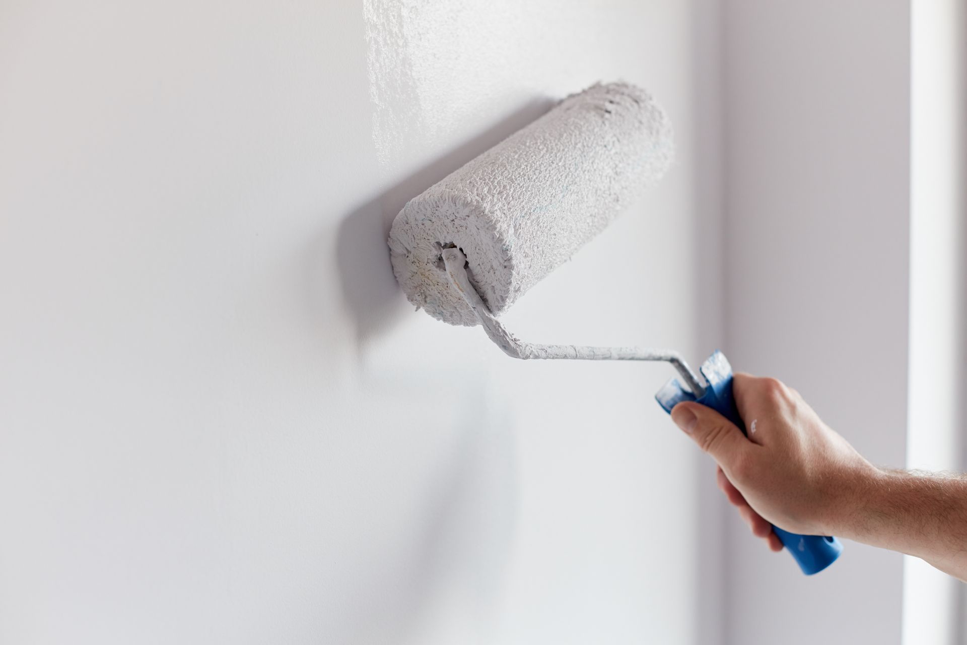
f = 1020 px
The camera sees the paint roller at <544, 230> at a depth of 523 mm.
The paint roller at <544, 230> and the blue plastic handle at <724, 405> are 166 mm apart.
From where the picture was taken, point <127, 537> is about 436 mm away.
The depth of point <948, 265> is 737 mm.
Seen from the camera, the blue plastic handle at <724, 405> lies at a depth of 601 mm.
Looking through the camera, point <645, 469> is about 733 mm away.
